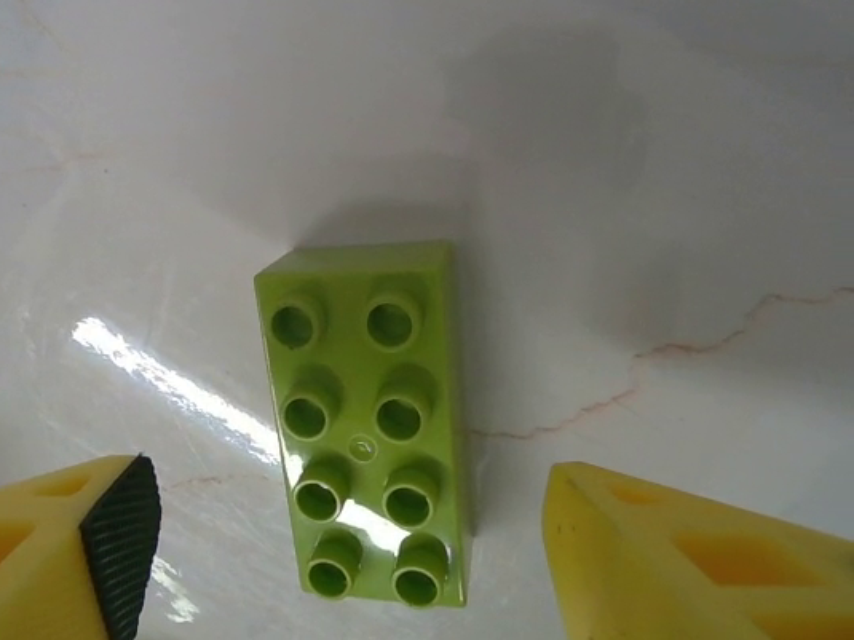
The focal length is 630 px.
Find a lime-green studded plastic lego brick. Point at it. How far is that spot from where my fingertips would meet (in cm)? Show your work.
Where the fingertips would meet: at (349, 486), depth ~ 9.4 cm
Lime-green studded plastic lego brick: at (359, 318), depth ~ 10.0 cm
Ahead = object depth - fingertip depth = 10.0 - 9.4 = 0.6 cm
Right of the fingertips ~ 0.2 cm
Down from the fingertips ~ -2.5 cm
Distance = sqrt(ahead**2 + right**2 + down**2) = sqrt(0.6**2 + 0.2**2 + (-2.5)**2) = 2.6 cm
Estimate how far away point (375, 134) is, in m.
0.114
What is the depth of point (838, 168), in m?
0.096
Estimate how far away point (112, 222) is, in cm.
13.3
